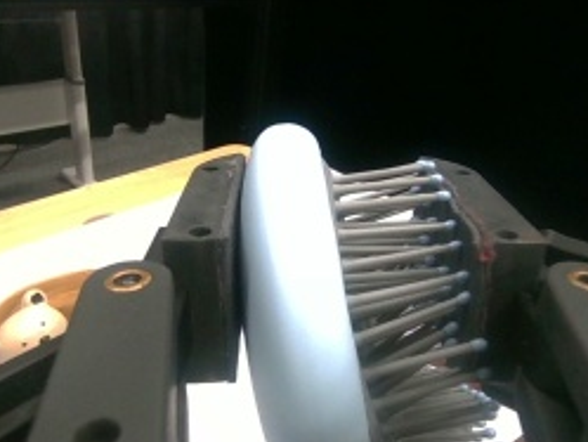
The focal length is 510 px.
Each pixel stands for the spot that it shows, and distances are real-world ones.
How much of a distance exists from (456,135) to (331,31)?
478 millimetres

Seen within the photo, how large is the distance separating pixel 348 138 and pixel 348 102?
4.02 inches

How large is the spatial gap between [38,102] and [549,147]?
1.524m

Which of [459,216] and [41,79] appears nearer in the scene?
[459,216]

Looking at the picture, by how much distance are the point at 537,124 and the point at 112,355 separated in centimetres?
120.1

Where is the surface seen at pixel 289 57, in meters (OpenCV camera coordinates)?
(-0.013, -0.490, 1.559)

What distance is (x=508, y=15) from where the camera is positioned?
3.590 feet

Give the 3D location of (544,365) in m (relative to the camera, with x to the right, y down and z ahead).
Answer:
(0.037, 0.021, 0.075)

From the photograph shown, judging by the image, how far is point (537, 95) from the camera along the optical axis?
1.091 metres

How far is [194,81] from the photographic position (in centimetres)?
254.4

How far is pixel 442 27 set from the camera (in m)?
1.212

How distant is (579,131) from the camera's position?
104.5 cm

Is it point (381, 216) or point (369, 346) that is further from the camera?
point (381, 216)

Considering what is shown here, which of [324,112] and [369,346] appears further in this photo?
[324,112]

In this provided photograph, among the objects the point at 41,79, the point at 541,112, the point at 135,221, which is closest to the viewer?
the point at 135,221

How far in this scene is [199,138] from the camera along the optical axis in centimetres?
247.7

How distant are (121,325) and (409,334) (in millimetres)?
49

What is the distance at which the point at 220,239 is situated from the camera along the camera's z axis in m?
0.083

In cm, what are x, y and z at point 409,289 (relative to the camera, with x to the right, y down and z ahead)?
(2.1, 1.2, 9.0)

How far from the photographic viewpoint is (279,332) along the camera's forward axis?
77mm

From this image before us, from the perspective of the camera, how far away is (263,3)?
1.421 metres

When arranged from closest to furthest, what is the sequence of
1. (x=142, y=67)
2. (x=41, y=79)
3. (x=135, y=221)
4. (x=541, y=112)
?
(x=135, y=221) < (x=541, y=112) < (x=41, y=79) < (x=142, y=67)

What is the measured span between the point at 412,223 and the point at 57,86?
186.3cm
